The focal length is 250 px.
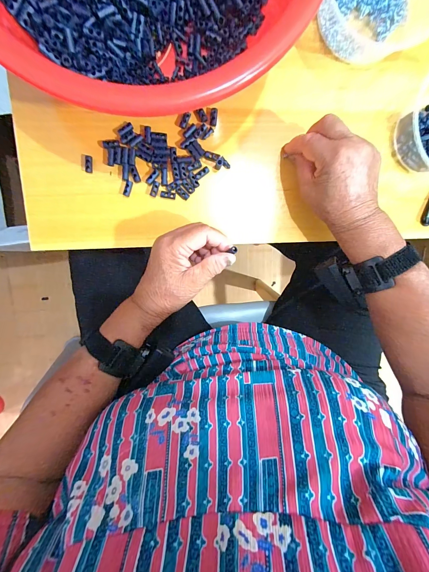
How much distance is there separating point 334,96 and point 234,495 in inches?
16.81

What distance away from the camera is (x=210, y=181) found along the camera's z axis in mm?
320

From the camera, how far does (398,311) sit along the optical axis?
0.865 feet

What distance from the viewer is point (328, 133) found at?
0.264 meters

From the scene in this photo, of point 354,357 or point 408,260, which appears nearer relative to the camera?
point 408,260

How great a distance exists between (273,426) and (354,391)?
3.12 inches

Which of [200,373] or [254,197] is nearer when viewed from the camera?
[200,373]

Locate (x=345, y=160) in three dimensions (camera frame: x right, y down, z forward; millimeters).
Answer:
(128, -123, 247)

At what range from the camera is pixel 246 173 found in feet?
1.077

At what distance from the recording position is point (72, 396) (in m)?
0.253

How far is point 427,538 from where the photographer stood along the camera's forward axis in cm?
12.7

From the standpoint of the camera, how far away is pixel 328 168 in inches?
10.09

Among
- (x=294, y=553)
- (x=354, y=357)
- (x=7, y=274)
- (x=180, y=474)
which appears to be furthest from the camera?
(x=7, y=274)

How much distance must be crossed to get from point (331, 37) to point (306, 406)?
40.6 centimetres

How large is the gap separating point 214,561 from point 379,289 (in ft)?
0.883

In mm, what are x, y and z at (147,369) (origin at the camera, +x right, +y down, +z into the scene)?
(-81, 102, 307)

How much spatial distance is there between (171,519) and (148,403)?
3.55 inches

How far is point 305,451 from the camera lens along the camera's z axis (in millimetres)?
178

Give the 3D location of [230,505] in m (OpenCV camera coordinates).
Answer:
(0.010, 0.141, 0.163)

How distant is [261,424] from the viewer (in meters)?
0.202

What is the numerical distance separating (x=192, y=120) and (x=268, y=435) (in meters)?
0.340

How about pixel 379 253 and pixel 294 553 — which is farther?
pixel 379 253

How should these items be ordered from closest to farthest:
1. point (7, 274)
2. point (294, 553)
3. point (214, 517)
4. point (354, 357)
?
1. point (294, 553)
2. point (214, 517)
3. point (354, 357)
4. point (7, 274)
